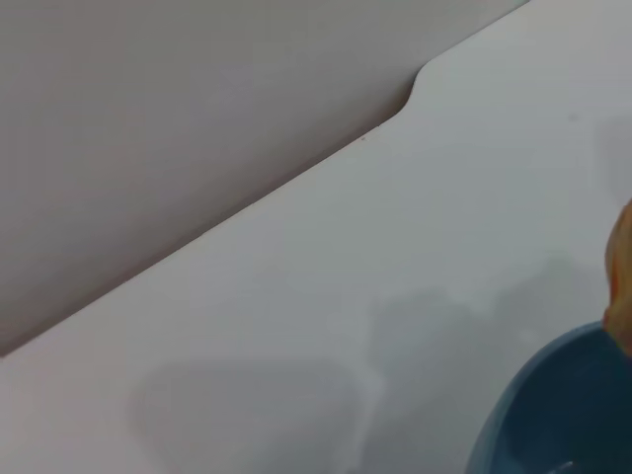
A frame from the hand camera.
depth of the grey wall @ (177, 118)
30.5 cm.
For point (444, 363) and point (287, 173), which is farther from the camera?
Point (287, 173).
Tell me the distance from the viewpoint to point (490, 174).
37.7 cm.
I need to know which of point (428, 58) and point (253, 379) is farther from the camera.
Point (428, 58).
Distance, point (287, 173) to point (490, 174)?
13.0 cm.
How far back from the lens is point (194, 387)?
29.6 cm.
